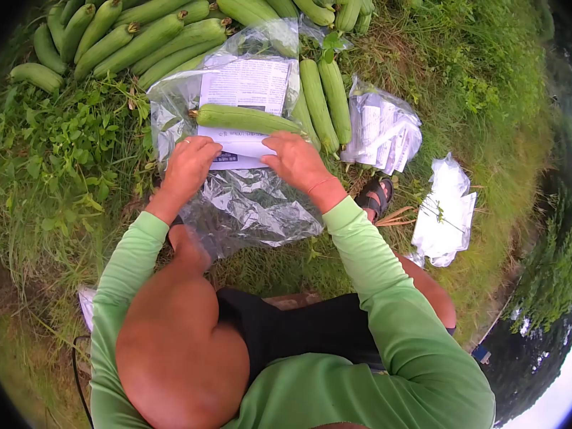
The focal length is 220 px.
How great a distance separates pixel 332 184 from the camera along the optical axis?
36.6 centimetres

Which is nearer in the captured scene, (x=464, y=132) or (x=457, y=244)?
(x=464, y=132)

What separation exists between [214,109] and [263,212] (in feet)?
0.88

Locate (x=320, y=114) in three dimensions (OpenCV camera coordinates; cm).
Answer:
(8.3, -25.0, 50.4)

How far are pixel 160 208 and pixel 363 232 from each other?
0.35m

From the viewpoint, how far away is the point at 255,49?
1.272 ft

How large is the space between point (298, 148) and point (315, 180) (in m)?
0.07

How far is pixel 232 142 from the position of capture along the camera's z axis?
0.48 metres

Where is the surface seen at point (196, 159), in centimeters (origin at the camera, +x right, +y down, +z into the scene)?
(-15.4, -9.4, 34.7)

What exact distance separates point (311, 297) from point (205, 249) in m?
0.31

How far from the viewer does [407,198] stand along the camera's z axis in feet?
2.35

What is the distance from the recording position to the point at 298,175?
14.41 inches

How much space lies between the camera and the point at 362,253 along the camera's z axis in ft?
1.09

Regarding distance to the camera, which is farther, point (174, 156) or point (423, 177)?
point (423, 177)

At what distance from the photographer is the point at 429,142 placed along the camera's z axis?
24.39 inches

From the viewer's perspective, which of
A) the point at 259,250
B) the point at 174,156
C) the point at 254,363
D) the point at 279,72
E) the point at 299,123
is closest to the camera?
the point at 254,363

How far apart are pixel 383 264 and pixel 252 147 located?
37.0 centimetres

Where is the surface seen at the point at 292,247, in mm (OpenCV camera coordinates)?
(20, 94, 636)

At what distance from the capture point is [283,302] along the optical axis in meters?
0.54

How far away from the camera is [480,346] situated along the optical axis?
5.353 ft

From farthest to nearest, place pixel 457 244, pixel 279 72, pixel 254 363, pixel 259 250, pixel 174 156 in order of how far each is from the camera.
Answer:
pixel 457 244 > pixel 259 250 > pixel 279 72 > pixel 174 156 > pixel 254 363

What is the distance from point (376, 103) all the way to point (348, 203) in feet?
1.15
